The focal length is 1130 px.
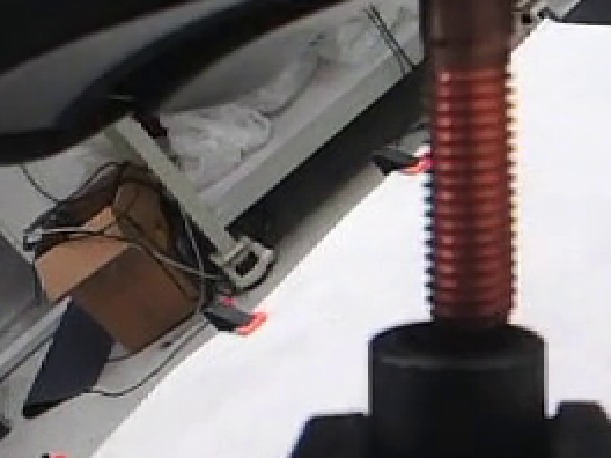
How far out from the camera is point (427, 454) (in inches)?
4.07

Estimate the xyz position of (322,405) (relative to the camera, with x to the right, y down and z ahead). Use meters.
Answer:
(0.010, 0.098, 0.645)

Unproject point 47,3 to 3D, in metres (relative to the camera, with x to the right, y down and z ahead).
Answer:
(-0.028, -0.025, 0.130)

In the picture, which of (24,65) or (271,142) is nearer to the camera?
(24,65)

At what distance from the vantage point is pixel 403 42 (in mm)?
2593

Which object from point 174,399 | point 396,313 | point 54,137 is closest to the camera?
point 54,137

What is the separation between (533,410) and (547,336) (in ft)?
1.575

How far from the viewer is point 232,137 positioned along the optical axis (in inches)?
105.15

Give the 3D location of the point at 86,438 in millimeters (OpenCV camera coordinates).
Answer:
(-442, 428, 2459)

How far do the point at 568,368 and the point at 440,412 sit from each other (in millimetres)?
459

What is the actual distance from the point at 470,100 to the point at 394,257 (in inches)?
24.35

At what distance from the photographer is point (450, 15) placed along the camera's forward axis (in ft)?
0.362

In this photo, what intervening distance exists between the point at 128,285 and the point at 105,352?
0.873ft

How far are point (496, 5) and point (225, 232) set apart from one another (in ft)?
8.078

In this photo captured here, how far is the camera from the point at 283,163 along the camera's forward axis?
2573 millimetres

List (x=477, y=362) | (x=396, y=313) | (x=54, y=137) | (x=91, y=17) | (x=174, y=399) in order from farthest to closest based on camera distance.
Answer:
(x=174, y=399)
(x=396, y=313)
(x=54, y=137)
(x=91, y=17)
(x=477, y=362)

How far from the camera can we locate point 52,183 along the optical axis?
2803mm

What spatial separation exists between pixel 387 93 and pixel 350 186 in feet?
1.058

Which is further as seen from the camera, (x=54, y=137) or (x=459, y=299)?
(x=54, y=137)

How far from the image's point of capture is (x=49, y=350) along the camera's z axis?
9.233ft

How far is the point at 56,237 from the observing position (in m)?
2.536

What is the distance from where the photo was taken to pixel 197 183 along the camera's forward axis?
8.615 ft

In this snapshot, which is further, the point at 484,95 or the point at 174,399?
the point at 174,399
